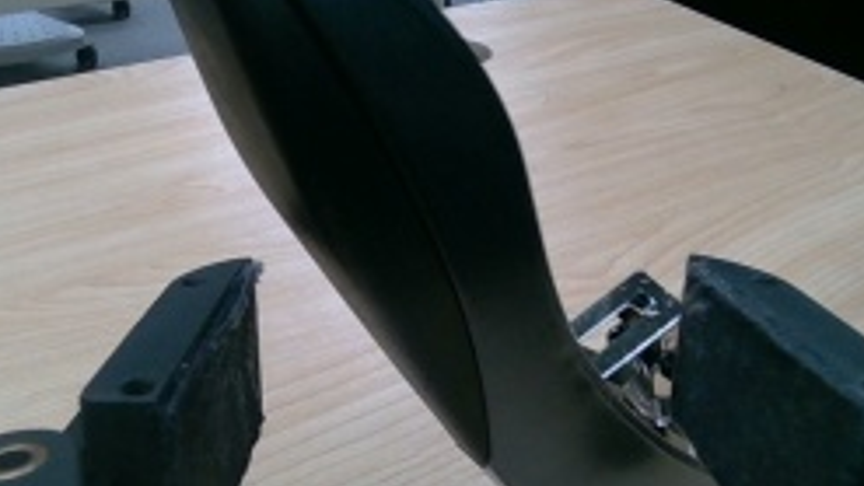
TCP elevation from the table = 0.157 m
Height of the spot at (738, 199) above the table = 0.000 m
